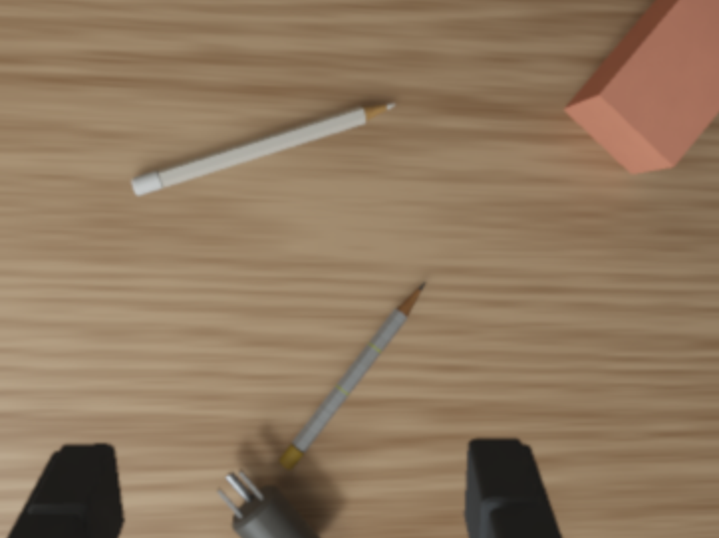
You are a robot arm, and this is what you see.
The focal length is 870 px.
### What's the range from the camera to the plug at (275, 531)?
It's roughly 39.6 centimeters from the lens.

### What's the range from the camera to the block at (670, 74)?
It's roughly 41.1 centimeters from the lens.

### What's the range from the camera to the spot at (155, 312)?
It's roughly 41.5 centimeters from the lens.

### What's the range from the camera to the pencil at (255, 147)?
It's roughly 41.3 centimeters from the lens.

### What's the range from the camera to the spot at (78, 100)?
It's roughly 40.7 centimeters from the lens.

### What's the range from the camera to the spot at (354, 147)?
It's roughly 42.9 centimeters from the lens.

